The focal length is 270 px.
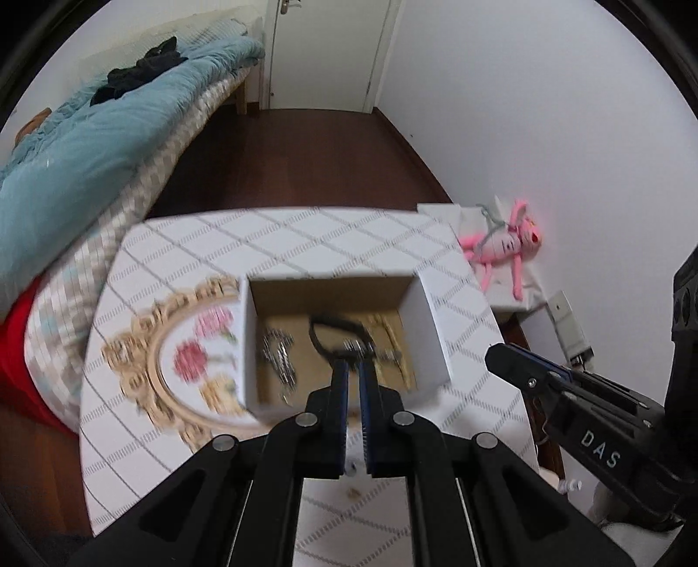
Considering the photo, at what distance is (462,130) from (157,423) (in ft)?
4.369

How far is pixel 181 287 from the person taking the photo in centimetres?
28.3

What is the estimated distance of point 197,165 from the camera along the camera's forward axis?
1109mm

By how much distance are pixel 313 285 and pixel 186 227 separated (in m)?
0.243

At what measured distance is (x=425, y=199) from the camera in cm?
124.8

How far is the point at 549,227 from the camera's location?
2.080 feet

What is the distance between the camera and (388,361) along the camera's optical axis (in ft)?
0.919

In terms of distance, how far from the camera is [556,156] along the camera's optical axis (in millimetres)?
541

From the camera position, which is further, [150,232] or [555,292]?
[555,292]

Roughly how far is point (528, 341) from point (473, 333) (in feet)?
2.069

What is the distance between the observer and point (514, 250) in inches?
27.88

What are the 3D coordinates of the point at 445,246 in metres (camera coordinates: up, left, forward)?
(0.080, -0.149, 0.405)

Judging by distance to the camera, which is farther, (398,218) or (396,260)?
(398,218)

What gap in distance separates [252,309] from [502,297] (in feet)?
2.303

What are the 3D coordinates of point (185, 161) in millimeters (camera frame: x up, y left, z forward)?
(741, 915, 1122)

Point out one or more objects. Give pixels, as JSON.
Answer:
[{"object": "black cord", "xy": [336, 334]}]

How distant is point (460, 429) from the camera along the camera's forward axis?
251mm

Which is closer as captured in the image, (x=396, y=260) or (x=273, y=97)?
(x=396, y=260)
